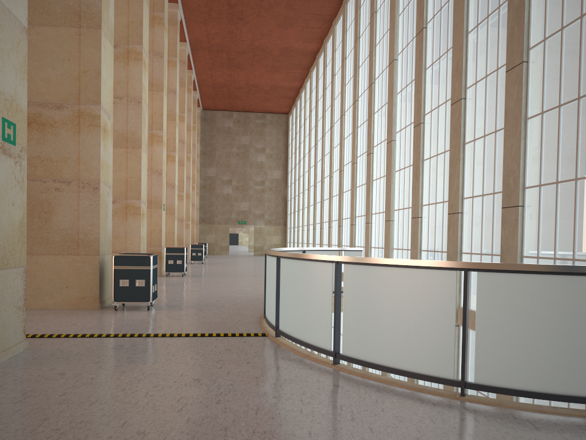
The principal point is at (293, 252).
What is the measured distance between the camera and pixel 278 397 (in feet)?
21.1

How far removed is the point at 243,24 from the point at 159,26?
1096cm

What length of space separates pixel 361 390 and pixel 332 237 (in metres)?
28.6

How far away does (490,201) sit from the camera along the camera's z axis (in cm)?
1408

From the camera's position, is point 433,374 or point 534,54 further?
point 534,54

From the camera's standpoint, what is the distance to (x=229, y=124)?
6102 centimetres

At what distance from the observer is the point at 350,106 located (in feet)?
100.0

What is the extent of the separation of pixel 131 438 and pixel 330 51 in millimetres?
36209

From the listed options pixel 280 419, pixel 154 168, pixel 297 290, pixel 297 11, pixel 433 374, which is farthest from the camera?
pixel 297 11

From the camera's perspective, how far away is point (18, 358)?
8244 mm

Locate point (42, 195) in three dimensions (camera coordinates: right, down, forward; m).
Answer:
(-6.84, -1.58, 13.81)

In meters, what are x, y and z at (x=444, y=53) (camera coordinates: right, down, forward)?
(5.14, -6.74, 17.12)

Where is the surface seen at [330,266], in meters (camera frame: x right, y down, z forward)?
(0.61, 0.22, 8.26)

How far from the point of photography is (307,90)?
4799 centimetres

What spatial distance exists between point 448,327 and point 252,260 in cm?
4070

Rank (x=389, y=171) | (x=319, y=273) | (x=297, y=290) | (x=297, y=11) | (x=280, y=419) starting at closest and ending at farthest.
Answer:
(x=280, y=419)
(x=319, y=273)
(x=297, y=290)
(x=389, y=171)
(x=297, y=11)

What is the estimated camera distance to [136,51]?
20.3 metres

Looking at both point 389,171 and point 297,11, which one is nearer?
point 389,171

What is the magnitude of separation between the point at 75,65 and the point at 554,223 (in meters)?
12.8

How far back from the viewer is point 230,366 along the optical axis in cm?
795

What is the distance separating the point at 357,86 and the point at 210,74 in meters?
23.3

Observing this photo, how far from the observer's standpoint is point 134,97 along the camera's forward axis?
2035 centimetres

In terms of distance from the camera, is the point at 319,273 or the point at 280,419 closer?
the point at 280,419
